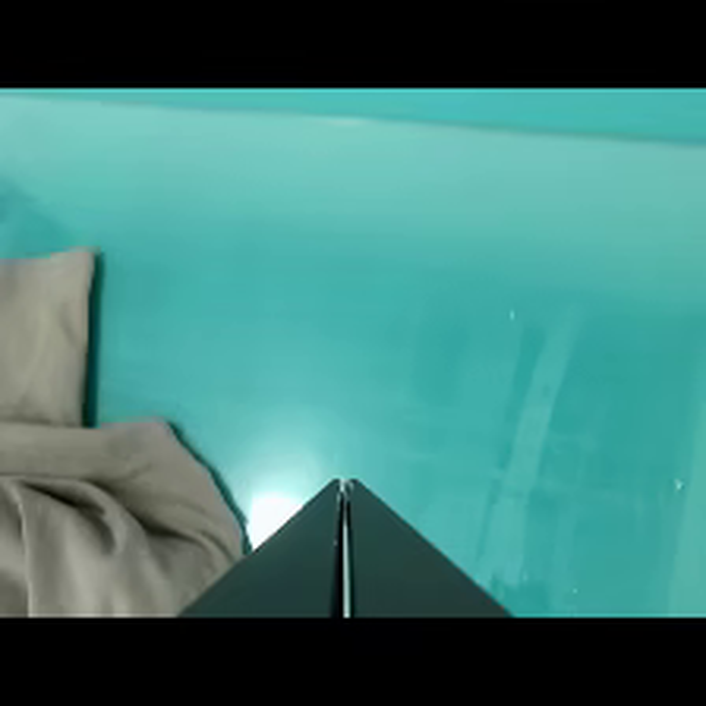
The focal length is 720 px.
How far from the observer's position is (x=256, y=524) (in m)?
0.514

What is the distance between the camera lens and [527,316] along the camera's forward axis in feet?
1.645

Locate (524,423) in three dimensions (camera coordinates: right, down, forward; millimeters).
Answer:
(146, 21, 483)

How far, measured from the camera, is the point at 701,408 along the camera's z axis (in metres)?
0.461

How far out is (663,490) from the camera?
0.455m

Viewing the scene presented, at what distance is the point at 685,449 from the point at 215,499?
1.031 ft

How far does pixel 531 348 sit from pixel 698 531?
0.501ft

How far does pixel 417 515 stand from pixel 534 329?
15.1 centimetres

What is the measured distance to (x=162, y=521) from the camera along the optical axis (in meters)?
0.524

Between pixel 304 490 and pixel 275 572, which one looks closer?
pixel 275 572

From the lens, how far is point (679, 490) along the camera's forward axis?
0.454 meters

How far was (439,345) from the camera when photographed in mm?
512

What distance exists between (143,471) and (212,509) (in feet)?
0.202

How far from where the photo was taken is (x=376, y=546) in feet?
0.417

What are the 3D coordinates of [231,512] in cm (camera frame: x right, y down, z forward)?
(-5.4, 8.7, 52.1)

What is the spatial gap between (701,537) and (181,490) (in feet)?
1.130

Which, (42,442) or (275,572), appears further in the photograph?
(42,442)

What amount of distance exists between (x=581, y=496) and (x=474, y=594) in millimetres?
386

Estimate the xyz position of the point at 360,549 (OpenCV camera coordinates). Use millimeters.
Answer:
(10, 28, 129)

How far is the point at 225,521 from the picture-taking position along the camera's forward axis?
1.693ft
